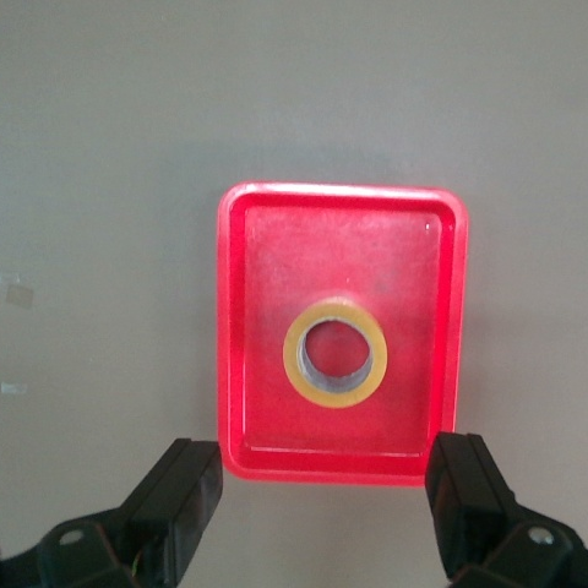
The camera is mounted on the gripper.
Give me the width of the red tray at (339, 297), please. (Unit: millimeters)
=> 265 millimeters
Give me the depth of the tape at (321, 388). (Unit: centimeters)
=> 51.3 centimeters
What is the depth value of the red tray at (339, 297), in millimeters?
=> 543 millimeters
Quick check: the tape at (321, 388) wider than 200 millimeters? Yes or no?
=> no
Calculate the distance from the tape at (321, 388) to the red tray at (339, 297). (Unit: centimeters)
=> 10.5 centimeters
